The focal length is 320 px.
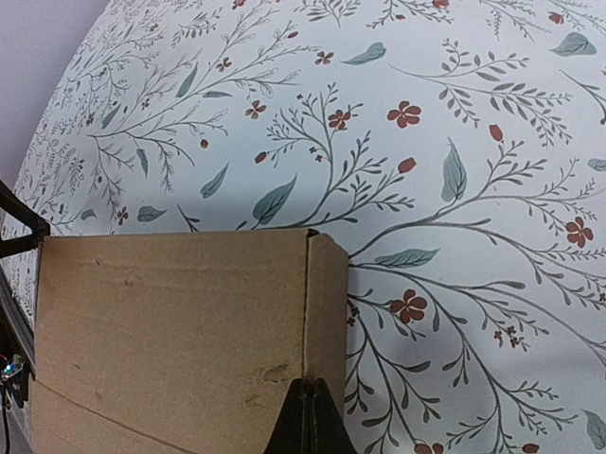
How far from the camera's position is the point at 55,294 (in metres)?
0.14

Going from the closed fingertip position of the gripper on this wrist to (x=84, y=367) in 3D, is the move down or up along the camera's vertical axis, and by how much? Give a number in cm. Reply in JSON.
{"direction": "down", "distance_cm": 1.8}

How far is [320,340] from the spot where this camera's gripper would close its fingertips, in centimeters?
1.7

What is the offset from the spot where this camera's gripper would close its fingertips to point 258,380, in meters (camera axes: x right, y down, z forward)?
(-0.017, -0.001, 0.005)

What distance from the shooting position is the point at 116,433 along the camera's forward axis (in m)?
0.11

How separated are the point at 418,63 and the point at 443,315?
0.13 metres

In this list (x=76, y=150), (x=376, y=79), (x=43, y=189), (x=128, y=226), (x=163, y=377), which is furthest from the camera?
(x=43, y=189)

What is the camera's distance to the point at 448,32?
156mm

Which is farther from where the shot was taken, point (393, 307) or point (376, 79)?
point (376, 79)

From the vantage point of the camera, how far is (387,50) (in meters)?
0.17

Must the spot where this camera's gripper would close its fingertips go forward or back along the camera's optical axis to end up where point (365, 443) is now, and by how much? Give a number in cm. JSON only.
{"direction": "back", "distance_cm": 3.5}

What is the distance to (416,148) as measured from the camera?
0.15 meters

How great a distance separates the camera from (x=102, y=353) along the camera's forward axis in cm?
12.2

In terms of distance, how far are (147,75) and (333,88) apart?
0.20m

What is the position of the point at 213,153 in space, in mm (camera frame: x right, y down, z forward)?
(-59, -46, 199)

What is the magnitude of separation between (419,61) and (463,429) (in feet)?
0.62

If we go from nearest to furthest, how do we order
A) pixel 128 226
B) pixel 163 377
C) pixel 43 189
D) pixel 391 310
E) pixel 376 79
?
pixel 163 377
pixel 391 310
pixel 376 79
pixel 128 226
pixel 43 189

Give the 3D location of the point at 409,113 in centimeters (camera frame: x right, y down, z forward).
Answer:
(5.4, -5.8, 15.5)

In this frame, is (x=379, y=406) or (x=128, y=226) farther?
(x=128, y=226)

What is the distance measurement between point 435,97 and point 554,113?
6.6 cm

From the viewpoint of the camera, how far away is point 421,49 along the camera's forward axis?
0.16 metres

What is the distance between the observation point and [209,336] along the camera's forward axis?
10.7cm

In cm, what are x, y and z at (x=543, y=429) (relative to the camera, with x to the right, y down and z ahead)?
(10.6, 9.1, 9.5)

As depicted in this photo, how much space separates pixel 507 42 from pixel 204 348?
21.7 cm

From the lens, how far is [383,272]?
14.3 centimetres

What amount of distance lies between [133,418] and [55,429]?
7.6 cm

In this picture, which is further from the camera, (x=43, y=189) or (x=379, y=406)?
(x=43, y=189)
